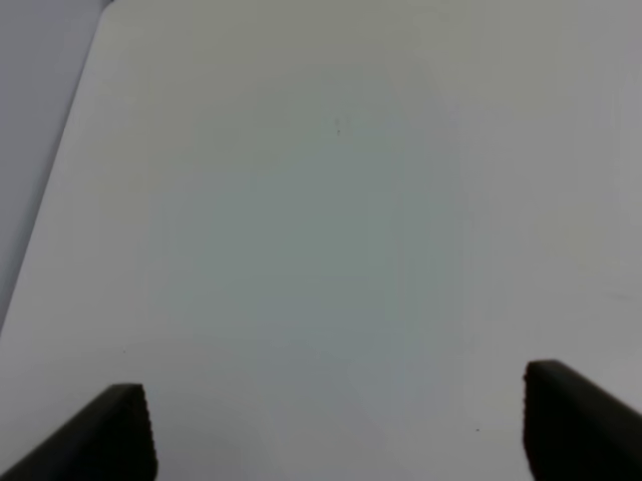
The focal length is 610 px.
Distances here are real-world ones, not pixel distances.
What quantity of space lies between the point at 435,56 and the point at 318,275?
203mm

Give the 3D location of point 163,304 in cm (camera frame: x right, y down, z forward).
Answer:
(-9.6, 3.5, 35.6)

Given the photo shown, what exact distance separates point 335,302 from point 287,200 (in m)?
0.08

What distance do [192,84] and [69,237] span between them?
147 millimetres

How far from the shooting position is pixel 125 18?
1.646 feet

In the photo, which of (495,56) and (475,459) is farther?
(495,56)

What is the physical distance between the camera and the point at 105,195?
15.88 inches

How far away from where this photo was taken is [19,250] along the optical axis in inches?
15.11

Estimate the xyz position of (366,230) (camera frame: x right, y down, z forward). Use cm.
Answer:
(2.4, -0.8, 37.5)

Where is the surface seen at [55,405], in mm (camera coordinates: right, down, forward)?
(-144, 85, 326)

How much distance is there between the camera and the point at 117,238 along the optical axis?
38.3 cm

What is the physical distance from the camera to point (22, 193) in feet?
1.27

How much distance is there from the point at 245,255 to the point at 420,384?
0.426 ft

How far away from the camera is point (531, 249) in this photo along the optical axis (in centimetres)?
36.0

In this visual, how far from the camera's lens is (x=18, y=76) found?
38.3cm

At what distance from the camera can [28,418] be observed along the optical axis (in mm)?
324

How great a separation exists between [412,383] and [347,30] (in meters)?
0.29

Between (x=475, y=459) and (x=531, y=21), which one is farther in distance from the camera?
(x=531, y=21)

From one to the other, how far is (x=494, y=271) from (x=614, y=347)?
7.3 cm

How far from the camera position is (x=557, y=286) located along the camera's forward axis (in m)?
0.34
